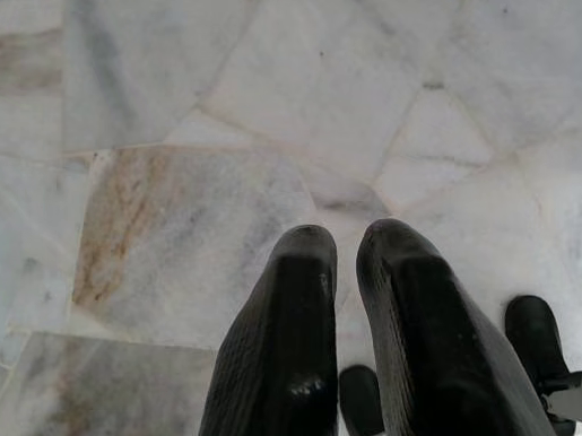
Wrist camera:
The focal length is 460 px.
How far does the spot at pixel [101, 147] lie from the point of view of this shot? 773 millimetres.
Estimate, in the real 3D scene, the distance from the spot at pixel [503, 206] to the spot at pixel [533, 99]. 183 millimetres.
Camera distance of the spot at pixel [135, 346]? 705 millimetres.
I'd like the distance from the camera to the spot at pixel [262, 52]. 771 millimetres.
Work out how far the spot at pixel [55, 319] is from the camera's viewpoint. 727 millimetres.
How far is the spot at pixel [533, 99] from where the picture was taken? 701 millimetres.
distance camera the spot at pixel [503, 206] 678 millimetres.
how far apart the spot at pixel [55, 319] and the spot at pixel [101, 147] 283 millimetres.
